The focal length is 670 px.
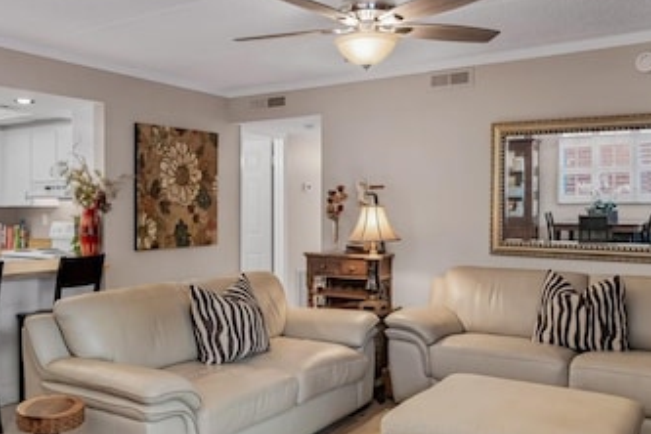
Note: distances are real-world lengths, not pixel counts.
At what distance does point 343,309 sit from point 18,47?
2920 mm

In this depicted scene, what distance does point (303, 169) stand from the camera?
771 centimetres

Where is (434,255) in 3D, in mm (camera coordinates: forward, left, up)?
(5388, -834, -303)

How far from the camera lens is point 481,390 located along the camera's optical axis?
3367 millimetres

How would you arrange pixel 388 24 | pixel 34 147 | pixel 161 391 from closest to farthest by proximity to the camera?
1. pixel 161 391
2. pixel 388 24
3. pixel 34 147

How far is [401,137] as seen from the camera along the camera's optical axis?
552cm

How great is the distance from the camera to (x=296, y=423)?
11.8 feet

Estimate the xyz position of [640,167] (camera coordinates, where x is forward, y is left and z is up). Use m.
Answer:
(4.66, -2.02, 0.32)

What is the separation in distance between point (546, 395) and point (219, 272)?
11.9 feet

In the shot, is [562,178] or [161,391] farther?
[562,178]

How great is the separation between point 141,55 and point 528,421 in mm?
3570

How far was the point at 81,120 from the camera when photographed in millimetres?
5481

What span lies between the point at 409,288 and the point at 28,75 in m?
3.32

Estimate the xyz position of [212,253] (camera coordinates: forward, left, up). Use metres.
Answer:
(6.17, 1.08, -0.34)

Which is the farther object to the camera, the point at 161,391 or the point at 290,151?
the point at 290,151

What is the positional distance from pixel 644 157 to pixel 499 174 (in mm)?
915

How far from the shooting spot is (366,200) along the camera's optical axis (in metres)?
5.32

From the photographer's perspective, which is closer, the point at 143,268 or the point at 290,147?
the point at 143,268

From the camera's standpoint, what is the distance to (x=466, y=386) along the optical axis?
11.3ft

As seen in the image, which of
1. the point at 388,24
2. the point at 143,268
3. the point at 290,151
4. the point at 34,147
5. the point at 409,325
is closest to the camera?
the point at 388,24

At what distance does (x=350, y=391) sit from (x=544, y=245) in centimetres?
182

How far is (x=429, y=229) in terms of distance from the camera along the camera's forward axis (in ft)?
17.8

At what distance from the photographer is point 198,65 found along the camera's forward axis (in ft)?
17.0
